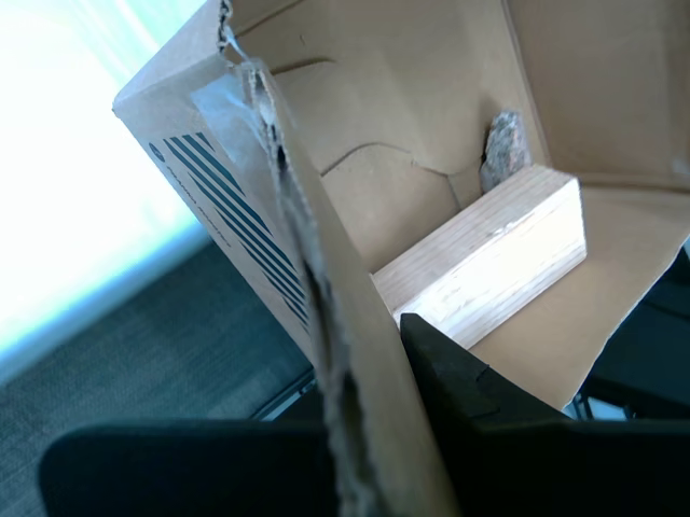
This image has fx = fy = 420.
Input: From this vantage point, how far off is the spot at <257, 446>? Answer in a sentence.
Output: Measured from the camera, the spot at <257, 446> is 34 mm away.
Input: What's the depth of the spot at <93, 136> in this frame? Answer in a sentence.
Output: Seen from the camera, the spot at <93, 136> lies at a depth of 219 mm.
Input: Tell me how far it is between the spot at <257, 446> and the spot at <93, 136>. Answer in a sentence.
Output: The distance of the spot at <257, 446> from the spot at <93, 136> is about 239 mm.
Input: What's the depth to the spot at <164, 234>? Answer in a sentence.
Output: From where the picture was taken, the spot at <164, 234> is about 230 mm away.
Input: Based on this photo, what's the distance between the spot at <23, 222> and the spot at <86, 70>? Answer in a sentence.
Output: distance from the spot at <23, 222> to the spot at <86, 70> is roughly 86 mm
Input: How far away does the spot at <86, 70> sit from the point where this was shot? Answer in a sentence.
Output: Seen from the camera, the spot at <86, 70> lies at a depth of 221 mm.
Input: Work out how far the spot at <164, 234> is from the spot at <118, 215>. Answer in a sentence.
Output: distance from the spot at <164, 234> to the spot at <118, 215> is roughly 24 mm
